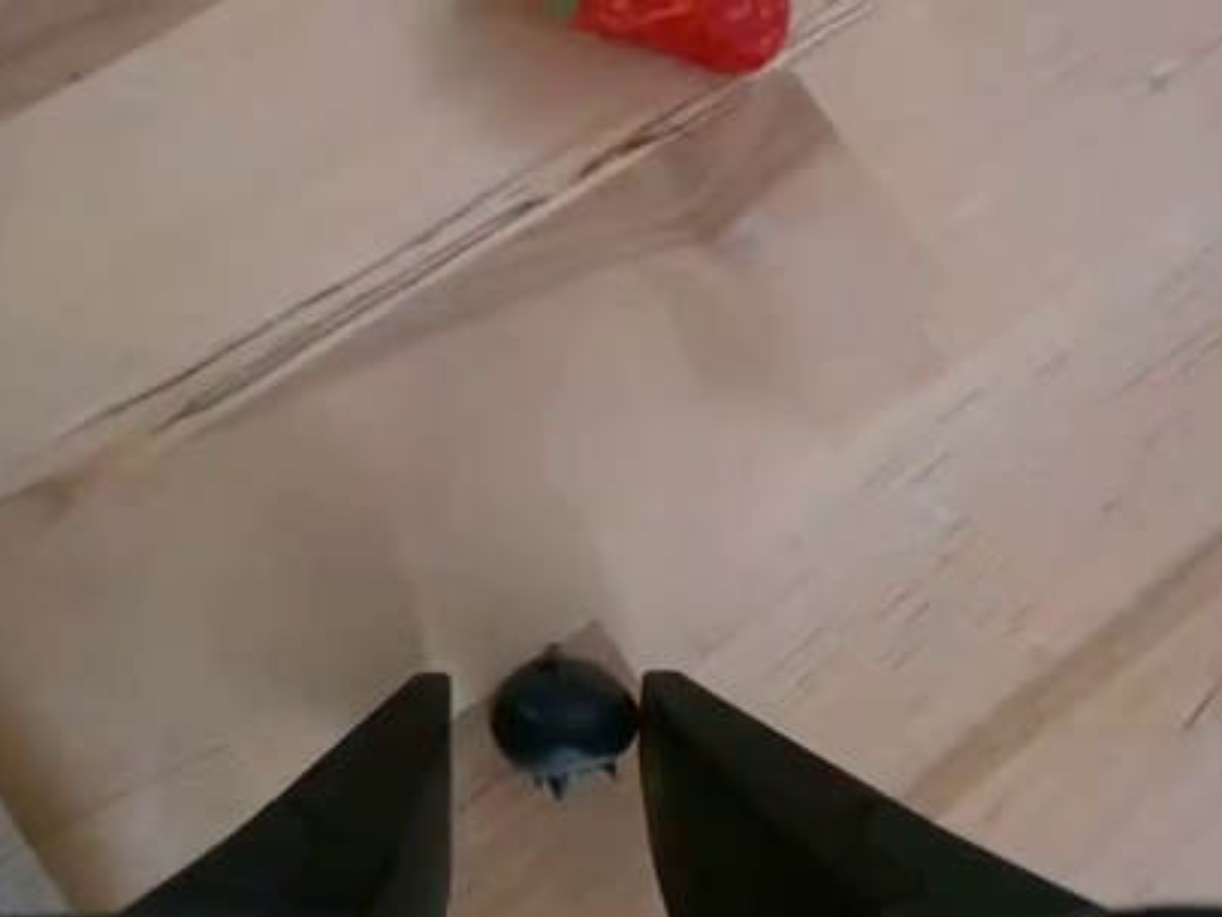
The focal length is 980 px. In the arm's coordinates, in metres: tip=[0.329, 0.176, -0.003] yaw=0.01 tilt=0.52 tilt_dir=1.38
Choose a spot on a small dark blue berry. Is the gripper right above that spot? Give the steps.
Small dark blue berry: pixel (562, 707)
Where the gripper would land: (561, 710)
Error right in the picture ~ -0.001 m
Error up in the picture ~ 0.000 m
Picture right, in the arm's axes = (cos(yaw), sin(yaw)) = (cos(0.01), sin(0.01)) = (1.000, 0.010)
Picture up, in the arm's axes = (-sin(yaw), cos(yaw)) = (-0.010, 1.000)
Move = error right * picture right + error up * picture up = -0.001 * (1.000, 0.010) + 0.000 * (-0.010, 1.000) = (-0.001, 0.000) m
New position = tip + move = (0.329, 0.176) + (-0.001, 0.000) = (0.328, 0.176) m
Distance to move = sqrt((-0.001)**2 + 0.000**2) = 0.001 m
Lined up (within 0.02 m)? 0.001 < 0.02, so yes
